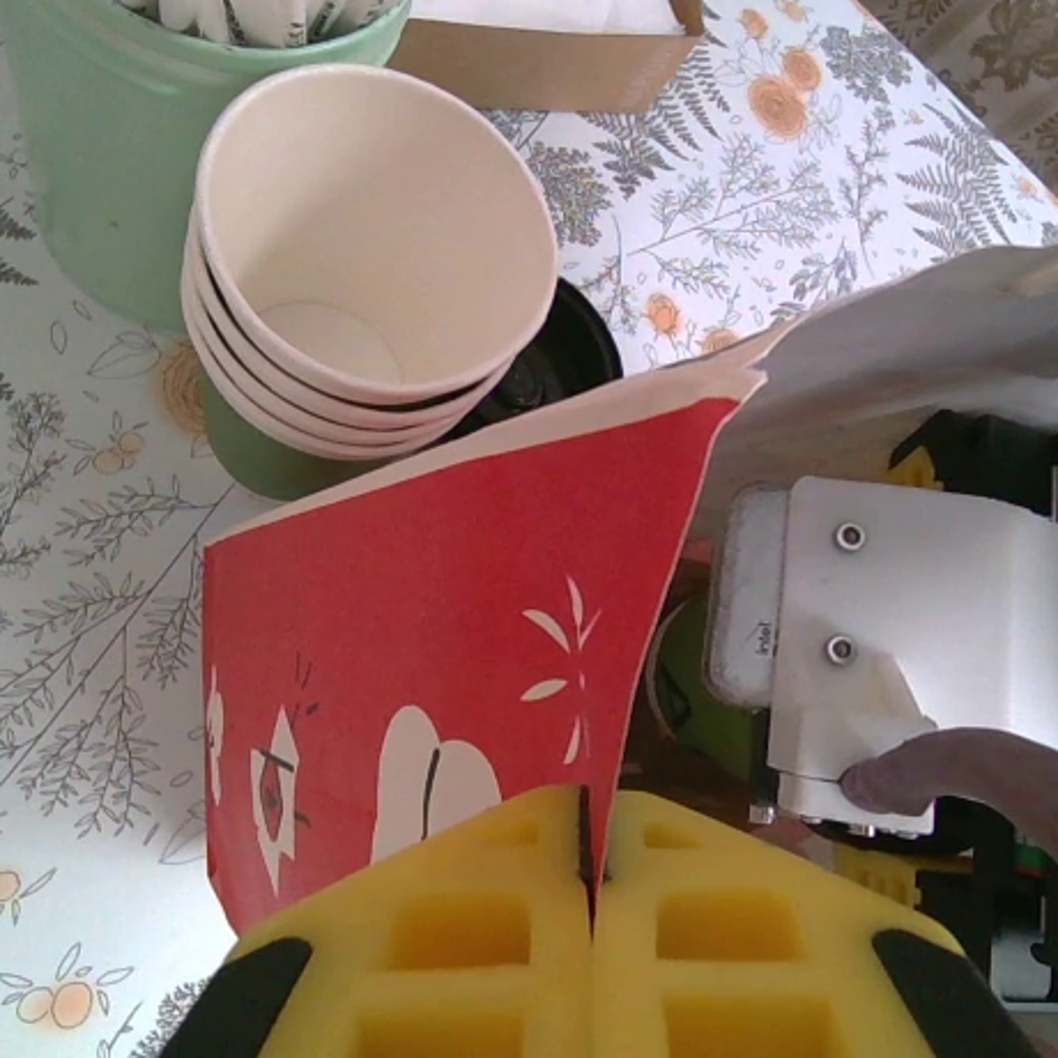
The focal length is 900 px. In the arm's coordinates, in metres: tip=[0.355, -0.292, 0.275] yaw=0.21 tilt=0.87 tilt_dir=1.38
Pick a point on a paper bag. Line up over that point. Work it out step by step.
Paper bag: at (424, 631)
Going straight down, the gripper lands at: (286, 822)
Gap right in the picture ≈ -0.010 m, after correcting for the viewing angle (in raw pixels, the point is right of the landing spot)
Gap up in the picture ≈ 0.027 m
Picture right, in the arm's axes = (cos(yaw), sin(yaw)) = (cos(0.21), sin(0.21)) = (0.978, 0.208)
Picture up, in the arm's axes = (-sin(yaw), cos(yaw)) = (-0.208, 0.978)
Move = gap right × picture right + gap up × picture up = -0.010 × (0.978, 0.208) + 0.027 × (-0.208, 0.978) = (-0.015, 0.024) m
New position = tip + move = (0.355, -0.292) + (-0.015, 0.024) = (0.340, -0.268) m
Length of the move = √((-0.015)² + 0.024²) = 0.028 m
Lined up before the move (within 0.02 m)? 0.028 ≥ 0.02, so no
